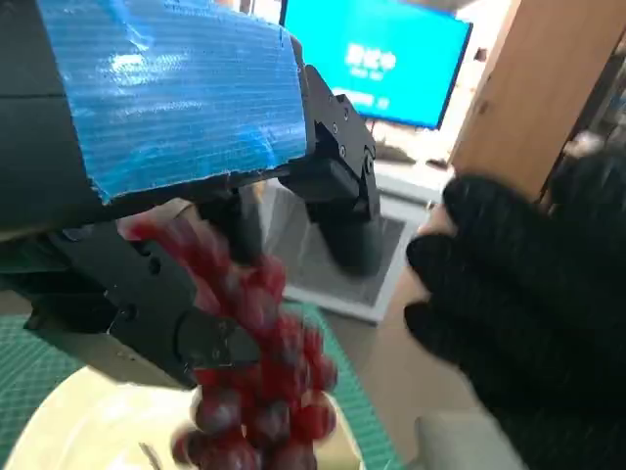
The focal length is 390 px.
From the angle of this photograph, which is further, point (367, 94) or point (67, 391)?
point (367, 94)

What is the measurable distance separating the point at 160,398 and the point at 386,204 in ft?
3.14

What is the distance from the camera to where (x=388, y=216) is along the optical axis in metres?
1.22

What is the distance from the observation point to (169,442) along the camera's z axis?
32.6cm

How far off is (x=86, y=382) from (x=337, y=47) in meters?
1.16

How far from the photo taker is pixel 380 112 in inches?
49.89

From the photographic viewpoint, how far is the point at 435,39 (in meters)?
1.16

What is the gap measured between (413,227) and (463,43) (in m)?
0.58

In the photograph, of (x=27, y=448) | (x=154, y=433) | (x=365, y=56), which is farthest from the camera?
(x=365, y=56)

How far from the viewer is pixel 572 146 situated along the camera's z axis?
2.88 meters

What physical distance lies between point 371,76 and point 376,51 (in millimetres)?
75

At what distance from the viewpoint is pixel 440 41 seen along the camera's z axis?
45.61 inches

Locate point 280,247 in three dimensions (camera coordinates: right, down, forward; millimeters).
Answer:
(-111, 34, 1358)

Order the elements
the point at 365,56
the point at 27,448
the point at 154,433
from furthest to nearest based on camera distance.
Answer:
the point at 365,56, the point at 154,433, the point at 27,448

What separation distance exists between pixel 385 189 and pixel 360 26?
499 mm

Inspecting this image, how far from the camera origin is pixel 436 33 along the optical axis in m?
1.15

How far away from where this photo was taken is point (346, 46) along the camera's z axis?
3.874 feet

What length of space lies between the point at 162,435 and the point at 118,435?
0.115ft

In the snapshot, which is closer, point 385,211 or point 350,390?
point 350,390

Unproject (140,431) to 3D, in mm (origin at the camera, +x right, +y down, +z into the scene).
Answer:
(-147, 166, 326)

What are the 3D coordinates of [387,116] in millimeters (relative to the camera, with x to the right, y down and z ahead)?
(253, -403, 1271)

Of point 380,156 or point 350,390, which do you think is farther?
point 380,156

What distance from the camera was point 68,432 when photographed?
277 millimetres
